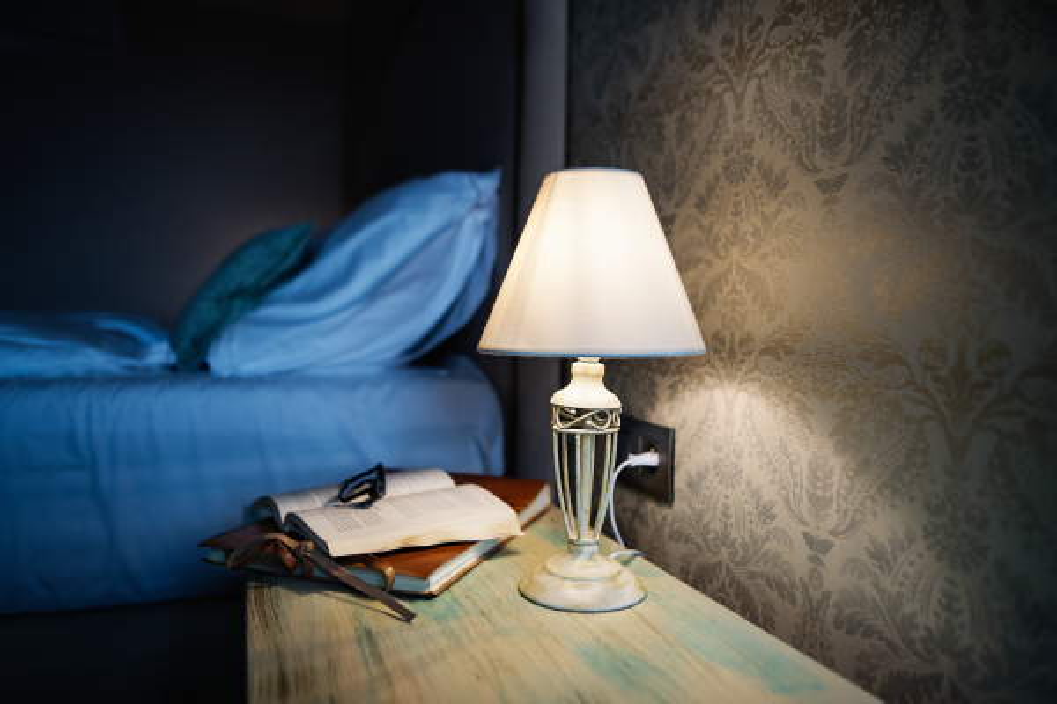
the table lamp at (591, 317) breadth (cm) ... 17.8
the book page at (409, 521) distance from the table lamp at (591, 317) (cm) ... 25.0
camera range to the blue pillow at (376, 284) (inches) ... 45.8
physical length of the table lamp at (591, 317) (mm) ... 354
